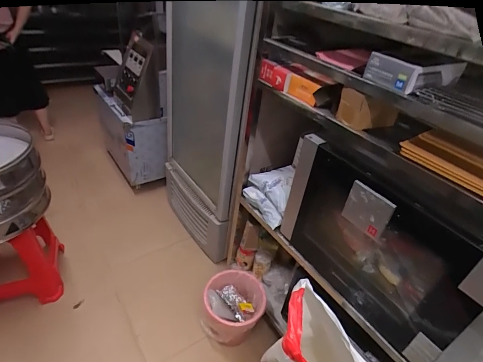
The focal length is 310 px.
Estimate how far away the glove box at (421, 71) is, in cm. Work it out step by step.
Edge pixels: (364, 68), (459, 79)
Actual size ≈ 23.1 cm
Size in pixels = √((459 - 364)² + (79 - 68)²) = 96 px
Distance = focal length · actual size / size in pixels = 310 · 23.1 / 96 = 74.6 cm
